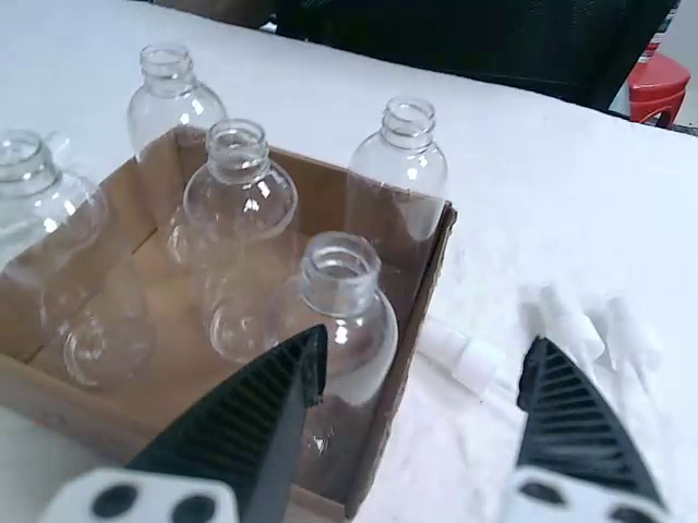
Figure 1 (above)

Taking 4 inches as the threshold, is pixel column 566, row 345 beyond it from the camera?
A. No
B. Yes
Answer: B.
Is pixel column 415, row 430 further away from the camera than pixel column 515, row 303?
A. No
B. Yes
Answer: A.
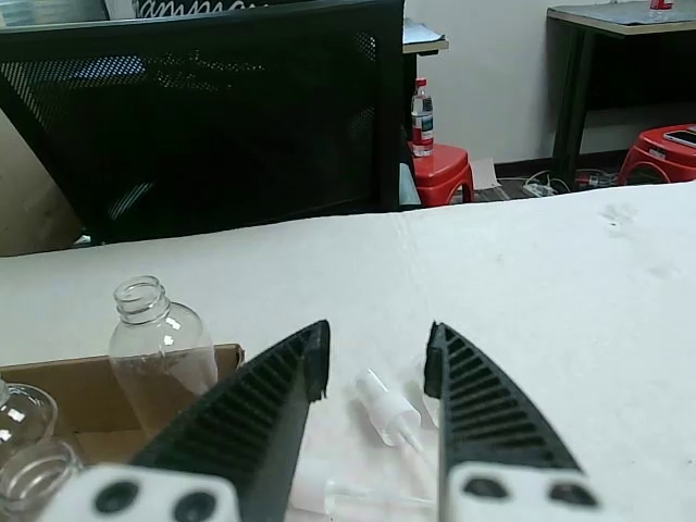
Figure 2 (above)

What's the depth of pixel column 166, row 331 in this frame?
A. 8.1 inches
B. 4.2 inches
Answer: A.
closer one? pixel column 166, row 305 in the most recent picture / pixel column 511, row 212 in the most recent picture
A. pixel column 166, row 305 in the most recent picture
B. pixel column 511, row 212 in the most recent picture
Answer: A.
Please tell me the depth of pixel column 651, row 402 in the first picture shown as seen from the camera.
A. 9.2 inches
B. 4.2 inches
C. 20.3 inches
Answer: A.
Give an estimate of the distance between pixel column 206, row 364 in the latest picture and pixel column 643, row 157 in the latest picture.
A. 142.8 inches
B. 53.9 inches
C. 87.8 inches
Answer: B.
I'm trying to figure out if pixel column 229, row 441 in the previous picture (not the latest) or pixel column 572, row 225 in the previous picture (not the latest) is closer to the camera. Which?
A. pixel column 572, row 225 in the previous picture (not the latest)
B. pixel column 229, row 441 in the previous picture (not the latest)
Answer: B.
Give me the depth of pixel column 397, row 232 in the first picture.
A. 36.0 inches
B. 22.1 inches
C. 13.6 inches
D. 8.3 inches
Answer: D.
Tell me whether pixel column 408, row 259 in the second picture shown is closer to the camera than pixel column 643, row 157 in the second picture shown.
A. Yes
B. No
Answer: A.
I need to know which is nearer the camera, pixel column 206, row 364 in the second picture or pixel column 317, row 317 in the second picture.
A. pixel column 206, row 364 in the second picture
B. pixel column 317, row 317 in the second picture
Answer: A.
